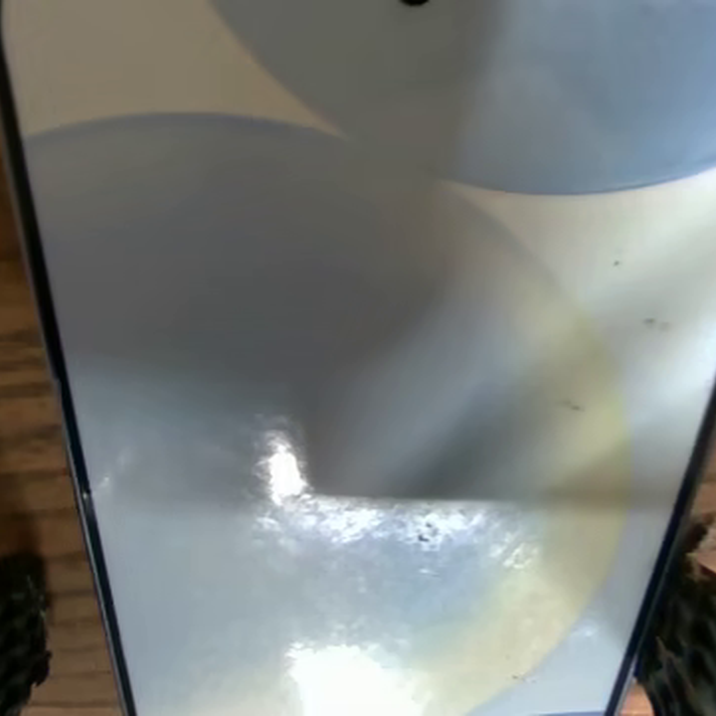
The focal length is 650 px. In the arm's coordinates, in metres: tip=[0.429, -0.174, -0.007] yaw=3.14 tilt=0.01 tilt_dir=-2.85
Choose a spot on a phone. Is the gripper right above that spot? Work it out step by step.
Phone: pixel (406, 215)
Going straight down, the gripper lands at: (311, 587)
Offset right in the picture ≈ 0.010 m
Offset up in the picture ≈ 0.056 m
Picture right, in the arm's axes = (cos(yaw), sin(yaw)) = (cos(3.14), sin(3.14)) = (-1.000, 0.002)
Picture up, in the arm's axes = (-sin(yaw), cos(yaw)) = (-0.002, -1.000)
Move = offset right × picture right + offset up × picture up = 0.010 × (-1.000, 0.002) + 0.056 × (-0.002, -1.000) = (-0.010, -0.056) m
New position = tip + move = (0.429, -0.174) + (-0.010, -0.056) = (0.419, -0.230) m
Distance to move = √((-0.010)² + (-0.056)²) = 0.057 m
Lined up (within 0.02 m)? 0.057 ≥ 0.02, so no
